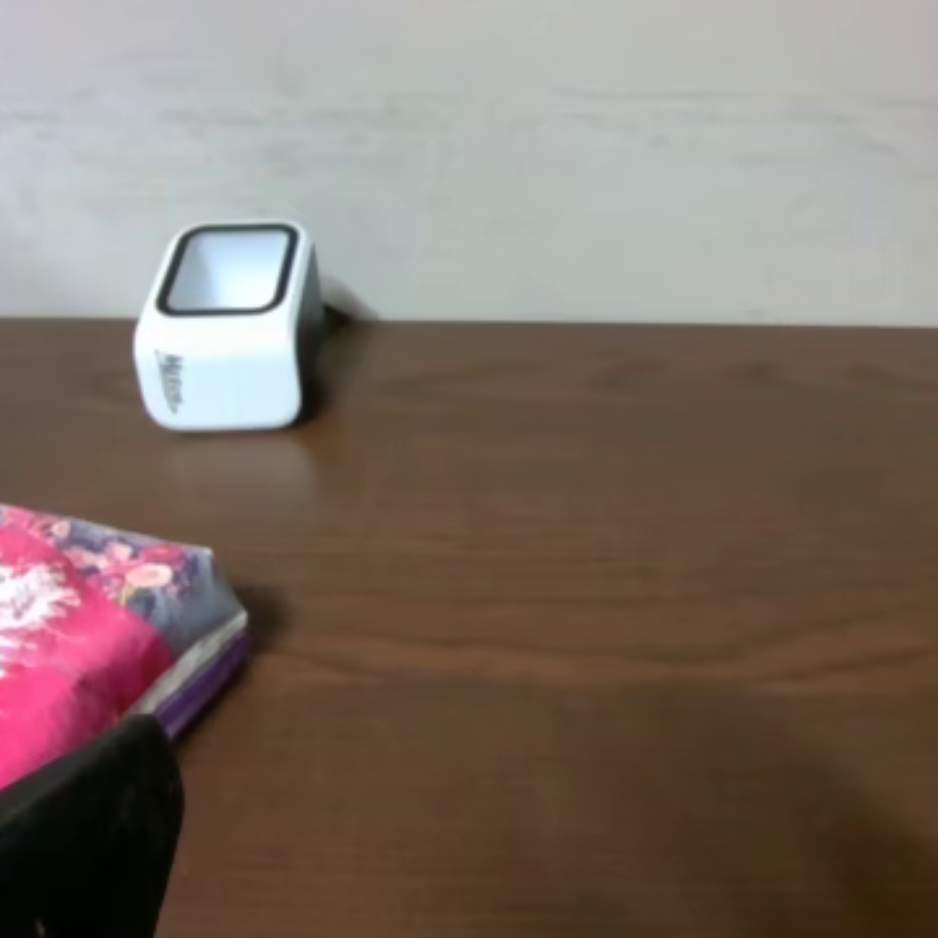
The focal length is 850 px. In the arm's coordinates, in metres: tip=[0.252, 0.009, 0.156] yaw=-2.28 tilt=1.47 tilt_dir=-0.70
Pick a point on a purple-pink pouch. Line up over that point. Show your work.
Purple-pink pouch: at (32, 624)
Going straight down, the gripper lands: below the picture
Gap right in the picture ≈ -0.171 m
Gap up in the picture ≈ 0.134 m
Picture right, in the arm's axes = (cos(yaw), sin(yaw)) = (cos(-2.28), sin(-2.28)) = (-0.651, -0.759)
Picture up, in the arm's axes = (-sin(yaw), cos(yaw)) = (0.759, -0.651)
Move = gap right × picture right + gap up × picture up = -0.171 × (-0.651, -0.759) + 0.134 × (0.759, -0.651) = (0.213, 0.043) m
New position = tip + move = (0.252, 0.009) + (0.213, 0.043) = (0.465, 0.052) m
Distance to move = √(0.213² + 0.043²) = 0.217 m
Lined up to begin with (within 0.02 m)? 0.217 ≥ 0.02, so no
